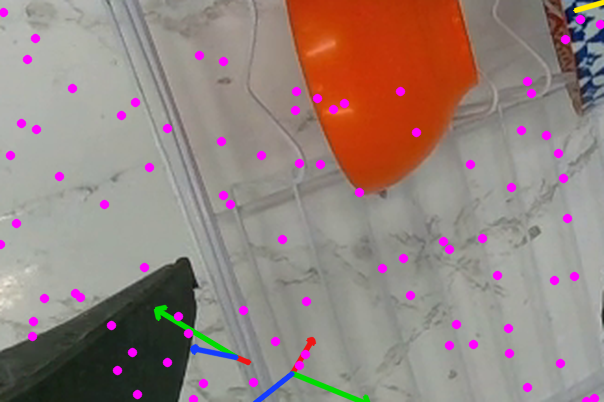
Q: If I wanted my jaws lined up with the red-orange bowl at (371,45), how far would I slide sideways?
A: 9 mm to the left.
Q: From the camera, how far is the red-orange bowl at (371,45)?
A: Around 254 mm.
